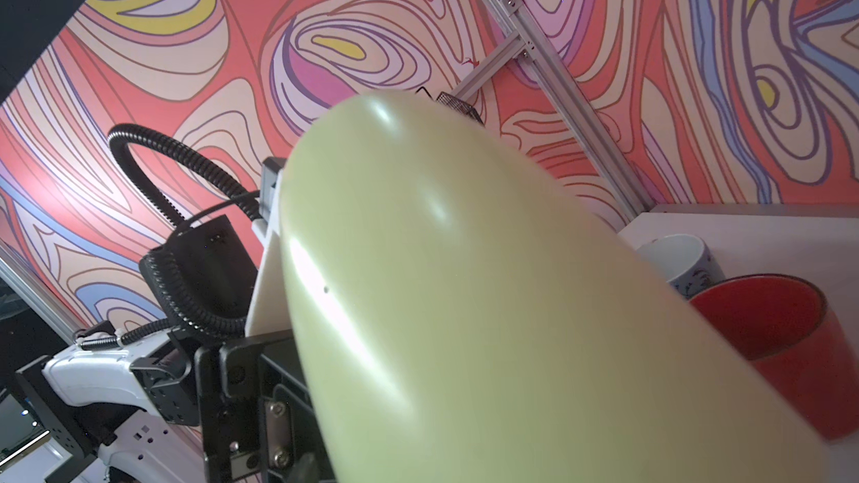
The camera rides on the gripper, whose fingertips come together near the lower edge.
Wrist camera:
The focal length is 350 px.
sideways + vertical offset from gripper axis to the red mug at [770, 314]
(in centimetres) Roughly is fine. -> right: 31 centimetres; down: 6 centimetres
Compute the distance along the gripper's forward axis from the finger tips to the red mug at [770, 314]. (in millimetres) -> approximately 168 millimetres
